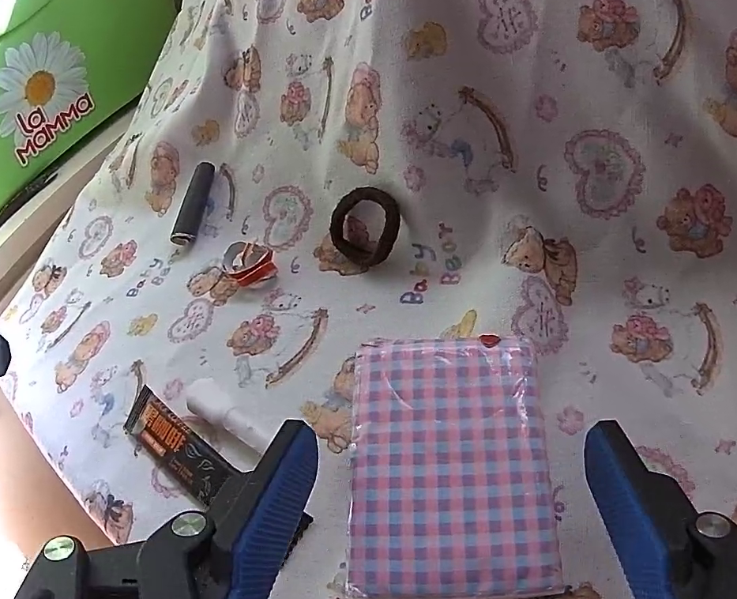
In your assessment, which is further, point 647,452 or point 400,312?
point 400,312

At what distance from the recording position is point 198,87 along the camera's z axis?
27.3cm

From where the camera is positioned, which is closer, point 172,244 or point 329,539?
point 329,539

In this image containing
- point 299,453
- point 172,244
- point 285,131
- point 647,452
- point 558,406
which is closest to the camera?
point 299,453

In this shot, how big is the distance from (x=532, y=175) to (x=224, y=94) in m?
0.194

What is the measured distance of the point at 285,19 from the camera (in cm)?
23.1

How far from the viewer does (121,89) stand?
460 mm

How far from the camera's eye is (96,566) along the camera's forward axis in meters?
0.069

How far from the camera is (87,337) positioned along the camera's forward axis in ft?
0.810

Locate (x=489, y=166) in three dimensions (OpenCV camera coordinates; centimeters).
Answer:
(5.0, -5.6, 19.4)

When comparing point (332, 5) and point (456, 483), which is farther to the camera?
point (332, 5)

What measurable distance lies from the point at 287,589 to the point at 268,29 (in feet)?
0.870

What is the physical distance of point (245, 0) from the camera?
24.8 cm

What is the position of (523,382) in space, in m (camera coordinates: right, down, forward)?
(0.038, 0.021, 0.116)

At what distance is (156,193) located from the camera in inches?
11.84

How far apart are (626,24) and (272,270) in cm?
18.7

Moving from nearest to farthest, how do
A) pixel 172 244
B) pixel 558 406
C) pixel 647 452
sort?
pixel 647 452, pixel 558 406, pixel 172 244

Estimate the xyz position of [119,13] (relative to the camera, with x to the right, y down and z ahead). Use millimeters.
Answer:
(-287, -303, 413)

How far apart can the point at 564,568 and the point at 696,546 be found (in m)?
0.067

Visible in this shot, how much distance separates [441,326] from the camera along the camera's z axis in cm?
18.3

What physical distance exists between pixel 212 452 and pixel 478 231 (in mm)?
136

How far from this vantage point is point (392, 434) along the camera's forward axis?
0.379 ft

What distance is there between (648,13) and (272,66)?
0.193 m
